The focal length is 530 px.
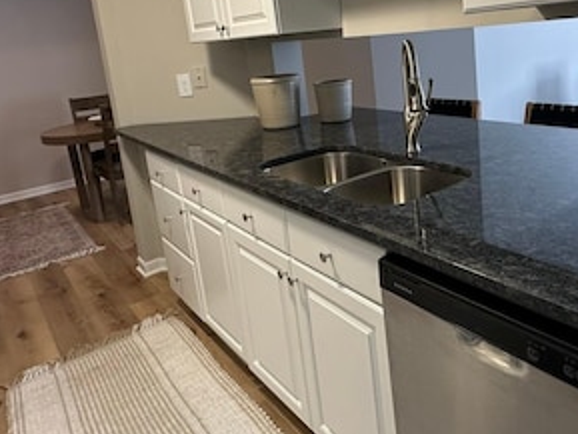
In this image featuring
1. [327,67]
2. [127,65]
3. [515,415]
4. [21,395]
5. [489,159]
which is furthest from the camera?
[327,67]

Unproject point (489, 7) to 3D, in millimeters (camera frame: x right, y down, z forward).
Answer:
(477, -499, 1140)

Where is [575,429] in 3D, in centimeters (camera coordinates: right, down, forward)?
(46, 33, 84)

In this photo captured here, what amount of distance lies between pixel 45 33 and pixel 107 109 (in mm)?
1351

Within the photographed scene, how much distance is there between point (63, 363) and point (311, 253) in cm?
175

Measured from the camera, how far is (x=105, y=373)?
2.62m

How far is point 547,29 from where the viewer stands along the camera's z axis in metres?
4.25

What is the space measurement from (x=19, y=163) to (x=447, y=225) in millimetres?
5500

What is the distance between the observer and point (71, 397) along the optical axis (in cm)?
250

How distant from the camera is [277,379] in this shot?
78.3 inches

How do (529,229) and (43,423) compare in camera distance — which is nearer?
(529,229)

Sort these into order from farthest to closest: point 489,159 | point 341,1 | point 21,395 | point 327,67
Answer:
point 327,67 > point 21,395 > point 341,1 > point 489,159

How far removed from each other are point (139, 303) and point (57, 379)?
2.10ft

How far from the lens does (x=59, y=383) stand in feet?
8.60

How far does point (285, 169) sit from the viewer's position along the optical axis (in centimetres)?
205

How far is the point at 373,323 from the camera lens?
133cm

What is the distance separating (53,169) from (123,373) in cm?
389

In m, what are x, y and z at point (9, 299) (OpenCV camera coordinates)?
(-1.59, 0.43, 3.56)

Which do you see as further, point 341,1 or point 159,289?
point 159,289

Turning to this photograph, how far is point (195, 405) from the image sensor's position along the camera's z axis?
7.49 feet

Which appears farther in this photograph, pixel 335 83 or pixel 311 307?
pixel 335 83

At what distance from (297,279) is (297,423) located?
2.28ft

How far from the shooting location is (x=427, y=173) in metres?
1.70
